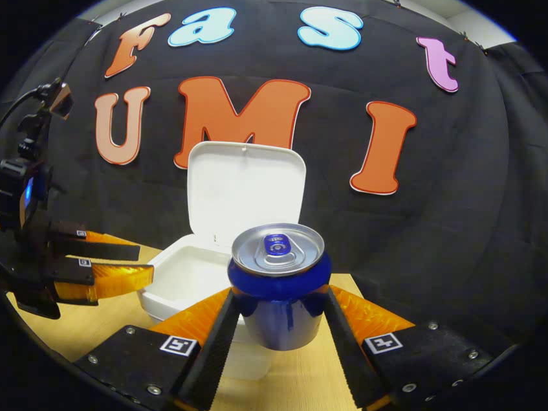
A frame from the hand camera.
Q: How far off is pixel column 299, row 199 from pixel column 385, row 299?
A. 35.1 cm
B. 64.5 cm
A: B
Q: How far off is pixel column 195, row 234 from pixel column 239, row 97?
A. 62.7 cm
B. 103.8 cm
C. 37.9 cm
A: C
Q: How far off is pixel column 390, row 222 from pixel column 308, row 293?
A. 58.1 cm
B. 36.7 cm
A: A
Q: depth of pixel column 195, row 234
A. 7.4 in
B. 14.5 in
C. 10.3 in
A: B
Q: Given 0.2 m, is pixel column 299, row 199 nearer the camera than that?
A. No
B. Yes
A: A
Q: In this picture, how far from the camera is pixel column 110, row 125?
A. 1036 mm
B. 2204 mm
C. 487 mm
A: C
